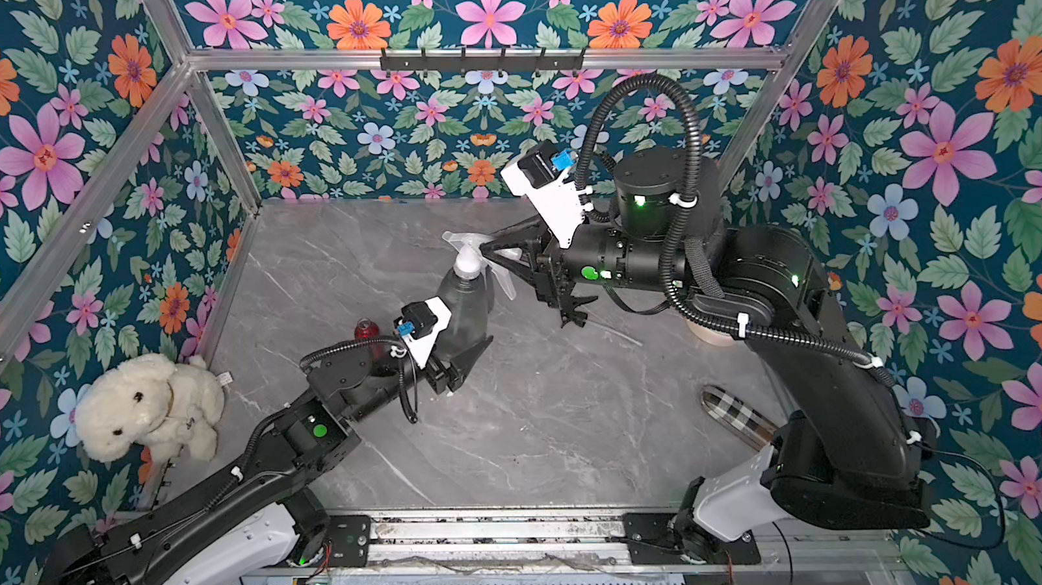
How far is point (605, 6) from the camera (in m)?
0.89
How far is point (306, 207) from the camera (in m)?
1.23
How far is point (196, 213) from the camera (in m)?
1.04
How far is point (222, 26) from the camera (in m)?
0.91
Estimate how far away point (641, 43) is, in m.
0.95
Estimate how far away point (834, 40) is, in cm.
86.2
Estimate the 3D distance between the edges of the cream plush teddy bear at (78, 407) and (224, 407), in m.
0.22
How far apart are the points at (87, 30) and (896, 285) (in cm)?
131.7
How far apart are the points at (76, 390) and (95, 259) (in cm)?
20.0
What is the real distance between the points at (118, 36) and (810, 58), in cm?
125.7
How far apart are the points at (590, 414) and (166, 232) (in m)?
0.89
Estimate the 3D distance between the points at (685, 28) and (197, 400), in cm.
114.0
